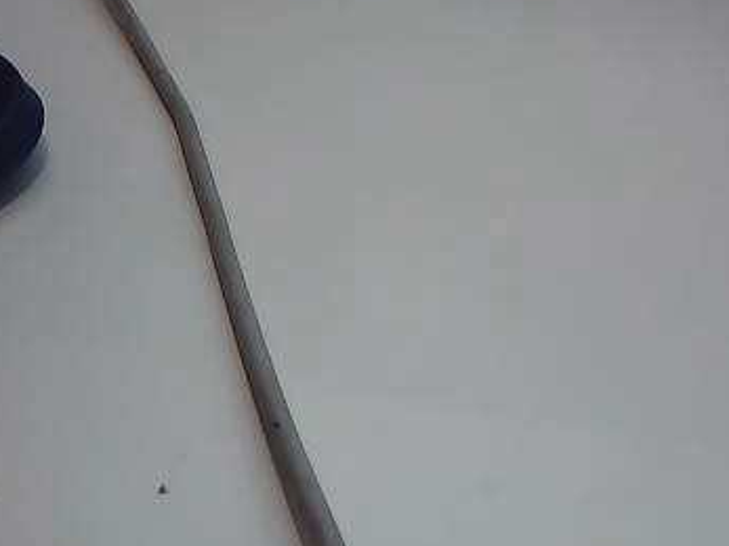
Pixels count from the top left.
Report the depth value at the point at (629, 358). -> 28.5 centimetres
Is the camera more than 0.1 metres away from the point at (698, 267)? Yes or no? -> yes
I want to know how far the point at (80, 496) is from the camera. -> 23.4 centimetres
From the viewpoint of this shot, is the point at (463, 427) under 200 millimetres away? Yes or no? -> no
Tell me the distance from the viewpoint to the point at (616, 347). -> 28.8 centimetres
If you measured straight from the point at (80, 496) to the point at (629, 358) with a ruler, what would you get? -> 15.9 centimetres
